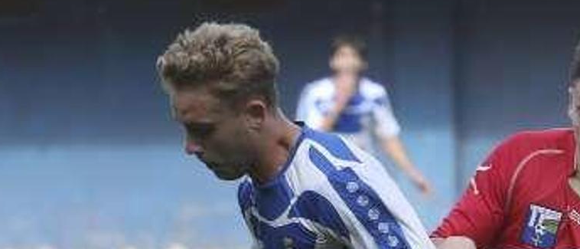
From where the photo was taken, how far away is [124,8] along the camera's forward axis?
123 feet

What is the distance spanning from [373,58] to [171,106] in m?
27.4

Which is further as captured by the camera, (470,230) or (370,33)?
(370,33)

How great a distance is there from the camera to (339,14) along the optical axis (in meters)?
37.1

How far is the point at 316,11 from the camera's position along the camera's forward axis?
3706cm

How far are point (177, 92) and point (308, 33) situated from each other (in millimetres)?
27980

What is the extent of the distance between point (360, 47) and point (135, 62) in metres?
5.12

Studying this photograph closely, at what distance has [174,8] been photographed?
1470 inches

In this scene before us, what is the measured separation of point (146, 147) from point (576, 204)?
28.2m

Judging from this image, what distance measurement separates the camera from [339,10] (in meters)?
37.1

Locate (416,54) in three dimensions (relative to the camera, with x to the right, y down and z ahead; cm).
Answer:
(115, -64, 3705)

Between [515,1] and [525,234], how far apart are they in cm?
2701

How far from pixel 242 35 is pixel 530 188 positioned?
1.14 meters

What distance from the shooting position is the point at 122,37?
3768 cm

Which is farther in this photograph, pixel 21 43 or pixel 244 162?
pixel 21 43

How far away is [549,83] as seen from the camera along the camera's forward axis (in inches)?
1463

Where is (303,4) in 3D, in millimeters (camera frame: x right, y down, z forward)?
(122, -1092, 37065)

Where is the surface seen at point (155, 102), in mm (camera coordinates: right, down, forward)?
(-1246, -206, 37864)

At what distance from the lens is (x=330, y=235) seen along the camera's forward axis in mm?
9327

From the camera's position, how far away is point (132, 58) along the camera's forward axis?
37.7 meters

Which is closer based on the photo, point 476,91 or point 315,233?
point 315,233
